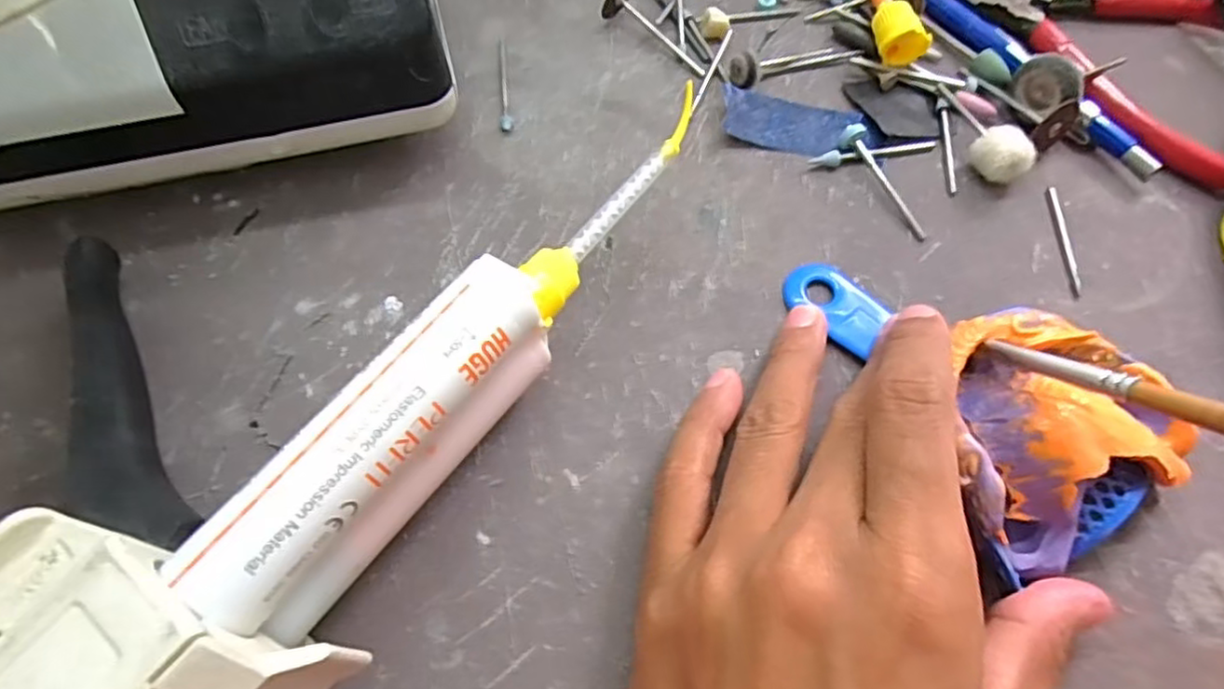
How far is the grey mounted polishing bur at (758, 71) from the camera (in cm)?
25.1
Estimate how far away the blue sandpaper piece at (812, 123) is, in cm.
24.3
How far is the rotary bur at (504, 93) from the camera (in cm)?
24.8
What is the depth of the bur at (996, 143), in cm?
23.8
